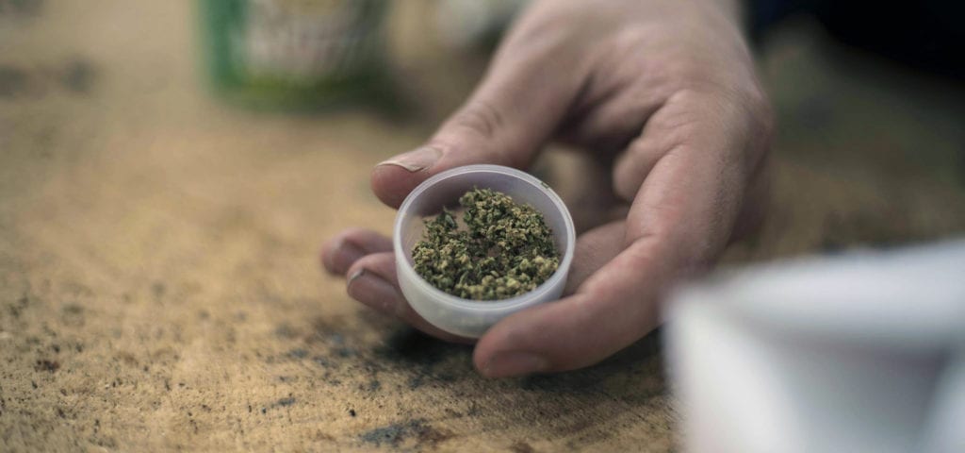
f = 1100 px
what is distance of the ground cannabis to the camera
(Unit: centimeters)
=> about 25.8 cm
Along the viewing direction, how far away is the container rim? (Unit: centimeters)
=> about 23.8 cm
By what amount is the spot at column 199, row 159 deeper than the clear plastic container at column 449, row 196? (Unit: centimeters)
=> about 9.5 cm
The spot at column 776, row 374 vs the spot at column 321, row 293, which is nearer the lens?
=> the spot at column 776, row 374
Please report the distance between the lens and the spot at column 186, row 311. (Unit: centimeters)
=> about 28.1 cm
